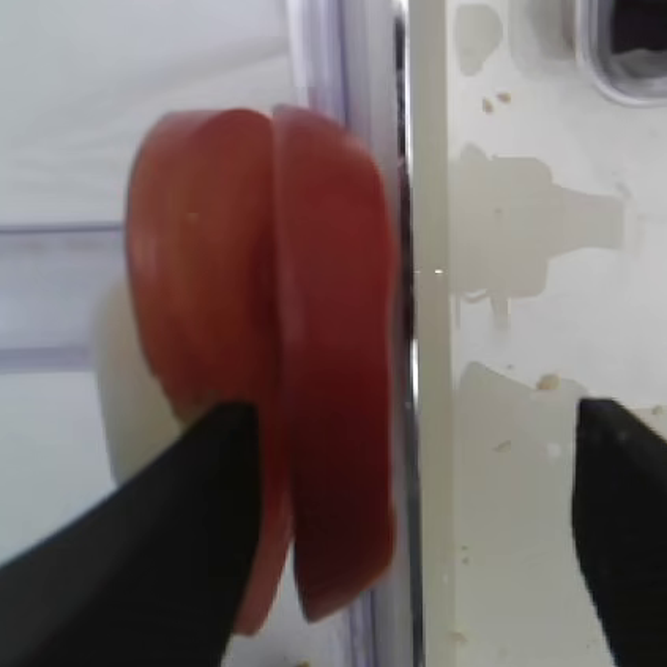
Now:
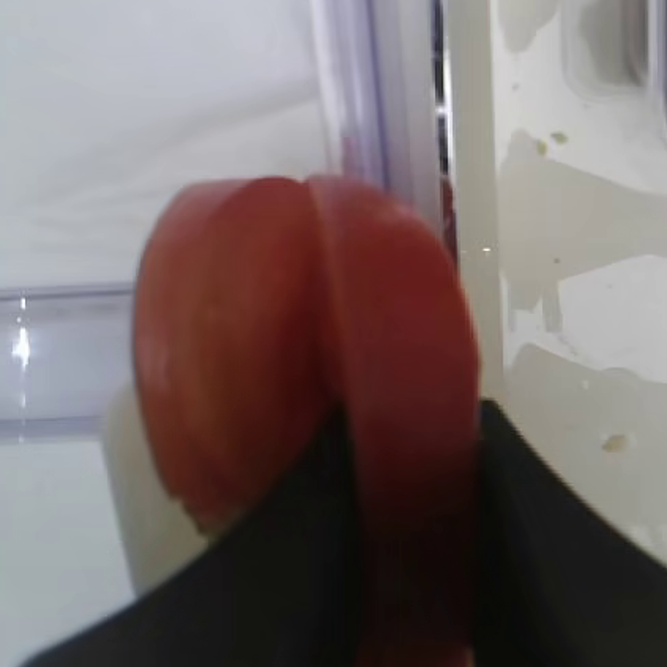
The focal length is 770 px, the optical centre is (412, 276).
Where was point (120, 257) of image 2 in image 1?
[100, 197]
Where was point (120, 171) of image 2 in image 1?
[102, 115]
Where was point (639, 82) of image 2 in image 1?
[573, 45]
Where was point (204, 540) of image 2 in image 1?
[179, 424]
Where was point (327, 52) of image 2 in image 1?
[299, 13]
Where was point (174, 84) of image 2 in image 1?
[157, 35]
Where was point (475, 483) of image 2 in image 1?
on the gripper
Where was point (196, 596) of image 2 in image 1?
on the gripper
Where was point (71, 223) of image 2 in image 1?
[53, 162]
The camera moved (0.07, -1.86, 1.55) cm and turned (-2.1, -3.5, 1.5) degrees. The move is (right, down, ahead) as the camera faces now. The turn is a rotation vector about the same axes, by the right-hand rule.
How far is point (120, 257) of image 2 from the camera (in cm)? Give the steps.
Match in image 1: (100, 197)
Lens distortion: small
Corrected for the turn = (100, 197) rotated by (2.1, 3.5, -1.5) degrees = (150, 178)
Parallax in y = 178 - 257 = -79 px
Pixels from centre = 178 - 276 = -98 px
Depth = (focal length × move down - pixels from centre × move ahead) / parallax = (770 × (-1.86) - (-98) × 1.55) / (-79) = (-1432.2 - (-151.9)) / (-79) = -1280.3 / (-79) = 16.2 cm
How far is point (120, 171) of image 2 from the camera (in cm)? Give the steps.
Match in image 1: (102, 115)
Lens distortion: small
Corrected for the turn = (102, 115) rotated by (2.1, 3.5, -1.5) degrees = (149, 97)
Parallax in y = 97 - 171 = -74 px
Pixels from centre = 97 - 276 = -179 px
Depth = (focal length × move down - pixels from centre × move ahead) / parallax = (770 × (-1.86) - (-179) × 1.55) / (-74) = (-1432.2 - (-277.45)) / (-74) = -1154.75 / (-74) = 15.6 cm
